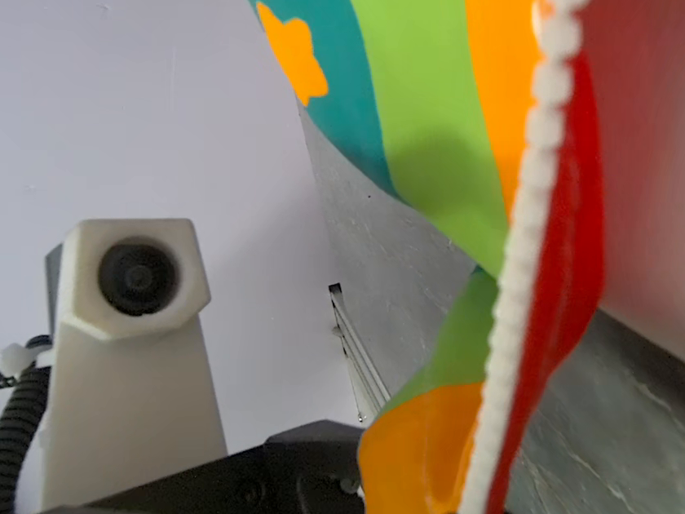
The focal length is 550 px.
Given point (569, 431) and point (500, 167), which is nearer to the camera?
point (500, 167)

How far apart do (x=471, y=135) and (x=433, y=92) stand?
11 millimetres

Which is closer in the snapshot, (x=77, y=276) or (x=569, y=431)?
(x=569, y=431)

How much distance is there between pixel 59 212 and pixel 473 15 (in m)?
0.528

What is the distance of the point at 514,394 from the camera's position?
0.074 metres

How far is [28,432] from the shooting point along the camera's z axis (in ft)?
0.633

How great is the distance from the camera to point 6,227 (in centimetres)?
53.4

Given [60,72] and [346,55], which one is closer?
[346,55]

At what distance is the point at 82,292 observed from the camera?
170mm

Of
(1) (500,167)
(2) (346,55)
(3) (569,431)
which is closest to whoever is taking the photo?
(1) (500,167)

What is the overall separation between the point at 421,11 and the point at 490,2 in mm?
18

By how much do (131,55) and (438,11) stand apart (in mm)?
479

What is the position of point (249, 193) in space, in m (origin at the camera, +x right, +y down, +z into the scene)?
(-0.080, -0.058, 0.559)

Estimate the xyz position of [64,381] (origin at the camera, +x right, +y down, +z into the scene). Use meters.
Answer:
(-0.072, 0.031, 0.175)

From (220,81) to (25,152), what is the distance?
0.159 metres

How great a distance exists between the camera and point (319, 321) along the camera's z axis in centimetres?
62.5

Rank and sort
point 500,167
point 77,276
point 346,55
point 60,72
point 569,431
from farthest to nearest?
point 60,72 > point 77,276 > point 569,431 > point 346,55 > point 500,167

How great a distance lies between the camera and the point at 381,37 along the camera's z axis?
0.314 ft

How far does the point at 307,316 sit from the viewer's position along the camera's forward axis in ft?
2.033

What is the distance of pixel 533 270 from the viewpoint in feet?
0.221

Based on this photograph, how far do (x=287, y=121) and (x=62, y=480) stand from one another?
0.409m

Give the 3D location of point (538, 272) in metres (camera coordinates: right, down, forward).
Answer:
(0.026, 0.002, 0.068)

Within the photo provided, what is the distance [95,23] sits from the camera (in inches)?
19.37
